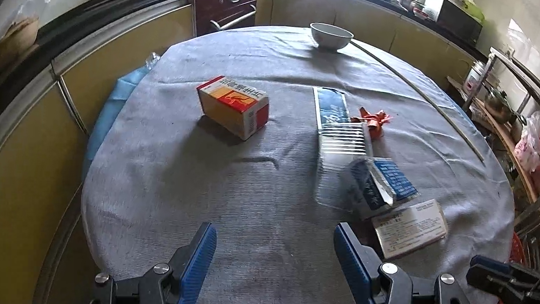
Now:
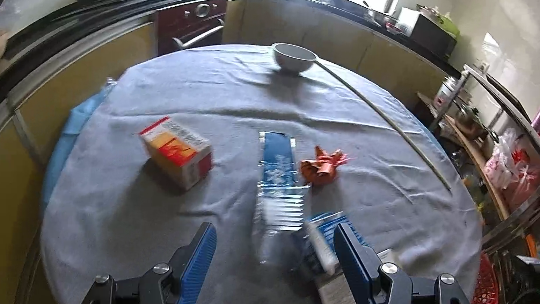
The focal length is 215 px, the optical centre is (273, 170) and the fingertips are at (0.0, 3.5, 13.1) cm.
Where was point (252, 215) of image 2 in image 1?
[310, 160]
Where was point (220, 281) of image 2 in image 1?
[278, 222]
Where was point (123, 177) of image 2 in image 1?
[176, 132]
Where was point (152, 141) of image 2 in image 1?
[211, 94]
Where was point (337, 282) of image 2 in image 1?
[392, 224]
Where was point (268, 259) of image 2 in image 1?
[326, 200]
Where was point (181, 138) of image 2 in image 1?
[239, 90]
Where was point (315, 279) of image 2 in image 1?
[373, 219]
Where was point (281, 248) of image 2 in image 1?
[339, 190]
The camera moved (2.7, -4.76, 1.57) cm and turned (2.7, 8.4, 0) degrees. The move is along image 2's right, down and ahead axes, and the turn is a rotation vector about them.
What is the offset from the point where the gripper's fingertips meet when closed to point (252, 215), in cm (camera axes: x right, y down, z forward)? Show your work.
In image 1: (310, 160)
Lens distortion: small
Without the rotation = (310, 160) rotated by (-2.7, -8.4, 0) degrees = (278, 170)
Shift in y = 170 - 215 = -45 px
Pixels from centre = 170 - 170 = 0 px
Depth = (focal length · move down - pixels from centre · move ahead) / shift = (215 · (-4.76) - 0 · 1.57) / (-45) = (-1023.4 - 0) / (-45) = -1023.4 / (-45) = 22.7 cm
Right of the camera = (x - centre x) · depth / focal length = (252 - 273) · 22.7 / 215 = -2.2 cm
Down from the camera = (y - centre y) · depth / focal length = (215 - 170) · 22.7 / 215 = 4.8 cm
Offset = (right, down, depth) - fingertips = (-2.2, 4.8, 22.7) - (0.0, 3.5, 13.1) = (-2.2, 1.3, 9.6) cm
Between the fingers? no
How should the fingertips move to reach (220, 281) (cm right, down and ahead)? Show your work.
In image 1: (278, 222)
Lens distortion: too large to triangulate
Estimated depth ≈ 18.1 cm
Right of the camera ≈ -5.1 cm
Down from the camera ≈ 10.6 cm
Offset = (right, down, depth) - fingertips = (-5.1, 10.6, 18.1) - (0.0, 3.5, 13.1) = (-5.1, 7.1, 5.0) cm
Between the fingers? no
